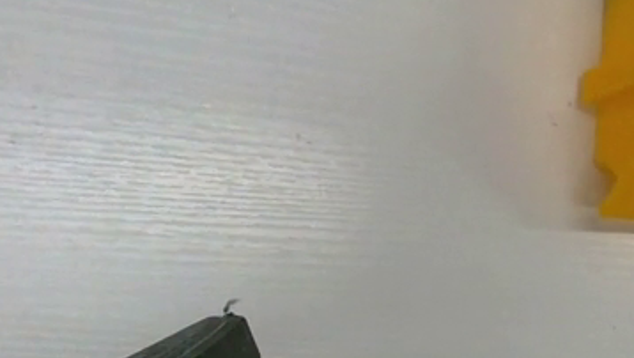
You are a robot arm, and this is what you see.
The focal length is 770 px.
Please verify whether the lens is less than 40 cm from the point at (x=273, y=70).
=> yes
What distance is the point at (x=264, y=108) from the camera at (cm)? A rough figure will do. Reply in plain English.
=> In this image, the depth of the point at (x=264, y=108) is roughly 30 cm.
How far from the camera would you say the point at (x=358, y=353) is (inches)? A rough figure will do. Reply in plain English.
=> The distance from the camera to the point at (x=358, y=353) is 11 in.
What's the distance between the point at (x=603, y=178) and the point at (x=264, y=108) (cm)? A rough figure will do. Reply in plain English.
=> As the crow flies, the point at (x=603, y=178) to the point at (x=264, y=108) is 14 cm.
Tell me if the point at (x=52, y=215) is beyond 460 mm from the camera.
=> no
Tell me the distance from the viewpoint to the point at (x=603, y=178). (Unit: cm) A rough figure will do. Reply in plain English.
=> Relative to the camera, the point at (x=603, y=178) sits at a depth of 32 cm.
